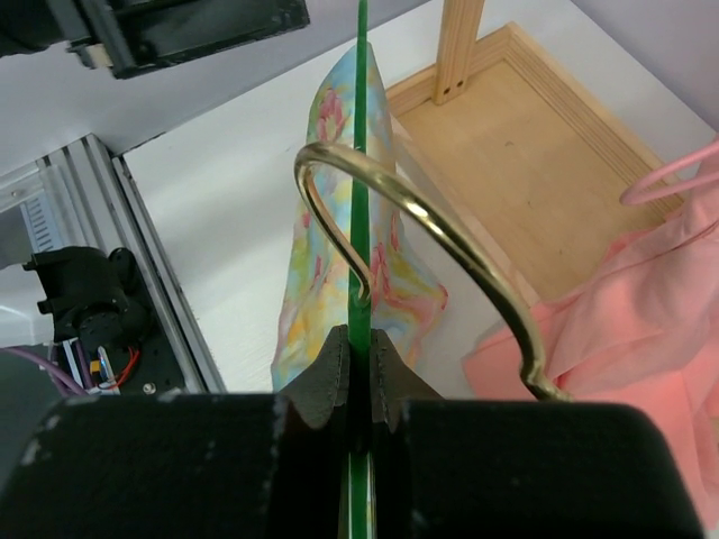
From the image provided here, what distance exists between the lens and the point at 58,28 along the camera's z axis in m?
0.179

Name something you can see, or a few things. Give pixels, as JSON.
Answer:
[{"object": "skirt", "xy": [326, 270]}, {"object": "green bar", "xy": [360, 220]}]

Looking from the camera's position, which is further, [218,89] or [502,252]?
[218,89]

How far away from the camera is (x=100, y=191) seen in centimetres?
58.4

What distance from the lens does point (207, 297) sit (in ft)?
1.777

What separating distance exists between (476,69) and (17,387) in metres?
0.744

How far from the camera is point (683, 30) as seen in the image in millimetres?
544

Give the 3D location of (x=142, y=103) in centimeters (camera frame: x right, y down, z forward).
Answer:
(-33.5, -25.0, 64.1)

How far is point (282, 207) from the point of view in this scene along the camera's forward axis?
22.49 inches

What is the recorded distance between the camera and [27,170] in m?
0.624

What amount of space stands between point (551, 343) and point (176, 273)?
1.470 feet

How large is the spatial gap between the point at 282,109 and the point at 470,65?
0.268 metres

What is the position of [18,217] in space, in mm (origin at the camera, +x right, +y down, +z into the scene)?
(-499, -77, 610)

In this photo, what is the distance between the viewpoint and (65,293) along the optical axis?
40.1 cm

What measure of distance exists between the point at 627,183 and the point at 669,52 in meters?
0.202

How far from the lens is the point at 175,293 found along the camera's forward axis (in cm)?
54.3
